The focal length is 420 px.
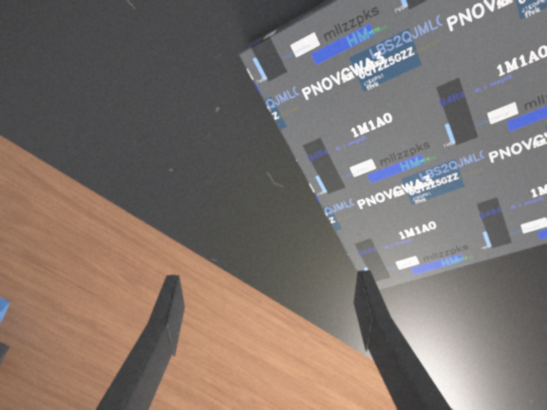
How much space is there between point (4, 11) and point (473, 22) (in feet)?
0.846

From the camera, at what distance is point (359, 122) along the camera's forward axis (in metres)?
0.228

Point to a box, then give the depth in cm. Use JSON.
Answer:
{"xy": [415, 125], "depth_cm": 22.4}

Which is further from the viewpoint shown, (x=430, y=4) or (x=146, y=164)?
(x=146, y=164)

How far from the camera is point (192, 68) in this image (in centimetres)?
24.8

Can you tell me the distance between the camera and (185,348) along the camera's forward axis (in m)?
1.766

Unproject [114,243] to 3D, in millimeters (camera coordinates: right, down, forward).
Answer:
(-574, 140, 1506)

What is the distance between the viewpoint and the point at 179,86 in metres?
0.255

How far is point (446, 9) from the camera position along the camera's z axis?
19.4cm

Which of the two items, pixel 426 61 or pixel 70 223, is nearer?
pixel 426 61

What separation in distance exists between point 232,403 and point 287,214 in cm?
188.1

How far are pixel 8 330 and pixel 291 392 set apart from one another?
1287 millimetres

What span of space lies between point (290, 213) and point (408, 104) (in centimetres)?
11.1

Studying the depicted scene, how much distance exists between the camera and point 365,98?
220 mm

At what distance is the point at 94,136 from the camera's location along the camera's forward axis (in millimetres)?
282

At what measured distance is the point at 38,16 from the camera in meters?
0.245

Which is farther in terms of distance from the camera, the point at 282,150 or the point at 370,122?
the point at 282,150

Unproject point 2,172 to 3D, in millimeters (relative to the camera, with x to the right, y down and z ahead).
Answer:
(-913, -108, 1406)
